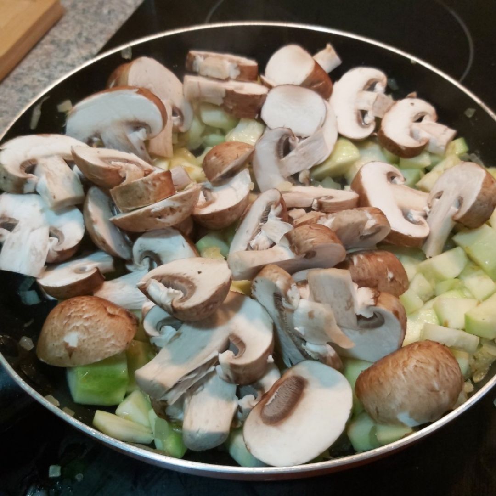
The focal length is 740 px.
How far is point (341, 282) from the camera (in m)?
0.315
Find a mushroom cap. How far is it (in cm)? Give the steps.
Pixel: (298, 415)
Edges: (254, 456), (343, 375)
Apparent size = √((343 − 254)² + (456 − 375)²) = 120 px
True size ≈ 5.1 cm
Distance from the camera = focal length × true size ÷ apparent size = 740 × 5.1 ÷ 120 = 31.4 cm
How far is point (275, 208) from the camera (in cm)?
36.1
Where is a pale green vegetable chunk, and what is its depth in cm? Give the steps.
Pixel: (121, 428)
Edges: (93, 417), (153, 439)
Apparent size = √((153 − 93)² + (439 − 417)²) = 64 px
True size ≈ 2.8 cm
Distance from the camera = focal length × true size ÷ apparent size = 740 × 2.8 ÷ 64 = 32.4 cm
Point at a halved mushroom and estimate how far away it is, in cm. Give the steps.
Pixel: (291, 253)
Edges: (229, 266), (340, 242)
Apparent size = √((340 − 229)² + (266 − 242)²) = 114 px
True size ≈ 5.1 cm
Distance from the camera = focal length × true size ÷ apparent size = 740 × 5.1 ÷ 114 = 33.1 cm
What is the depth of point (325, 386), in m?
0.319
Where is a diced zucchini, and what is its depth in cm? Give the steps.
Pixel: (99, 381)
Edges: (69, 390), (127, 373)
Apparent size = √((127 − 69)² + (390 − 373)²) = 60 px
True size ≈ 2.7 cm
Distance from the camera = focal length × true size ÷ apparent size = 740 × 2.7 ÷ 60 = 33.3 cm
